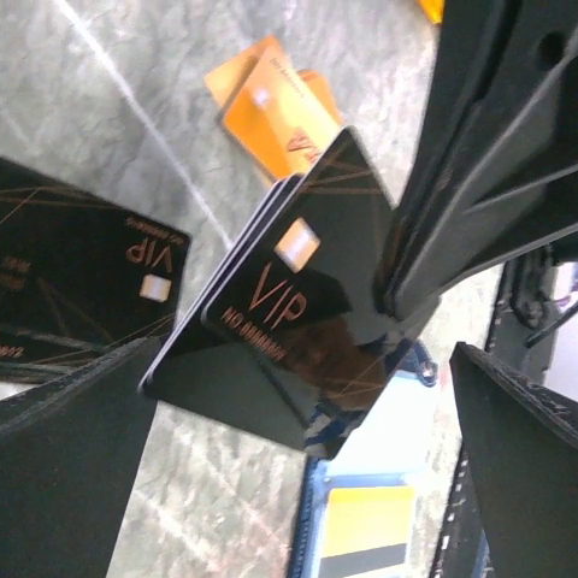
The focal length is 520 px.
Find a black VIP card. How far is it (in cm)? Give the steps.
Position in the image: (52, 265)
Edges: (31, 333), (85, 193)
Size in pixels = sqrt((85 - 31)^2 + (333 - 193)^2) = 150 px
True size ≈ 5.3 cm
Distance from the camera = focal length * true size / size in pixels = 520 * 5.3 / 150 = 18.4 cm
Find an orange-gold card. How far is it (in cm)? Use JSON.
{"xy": [276, 117], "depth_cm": 25.6}
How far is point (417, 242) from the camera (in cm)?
14.7
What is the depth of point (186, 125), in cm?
22.8
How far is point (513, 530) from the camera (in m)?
0.099
